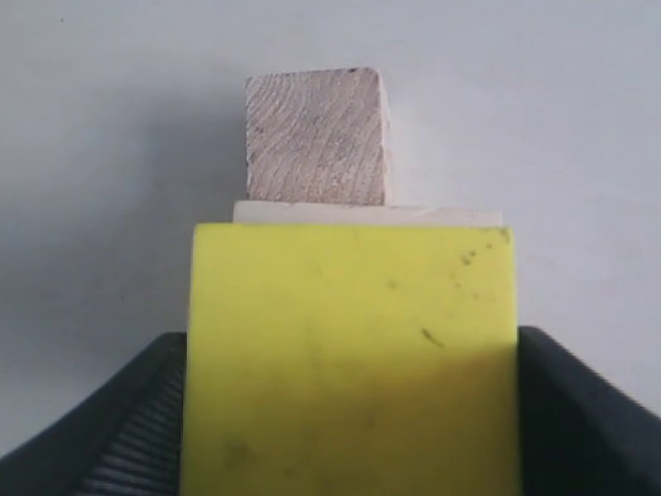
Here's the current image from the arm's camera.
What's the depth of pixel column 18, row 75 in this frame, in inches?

11.8 in.

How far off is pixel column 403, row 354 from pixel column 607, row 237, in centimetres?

16.7 cm.

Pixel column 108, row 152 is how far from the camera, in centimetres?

28.8 cm.

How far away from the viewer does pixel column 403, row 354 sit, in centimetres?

11.4 cm.

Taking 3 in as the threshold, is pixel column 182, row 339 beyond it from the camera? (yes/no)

Yes.

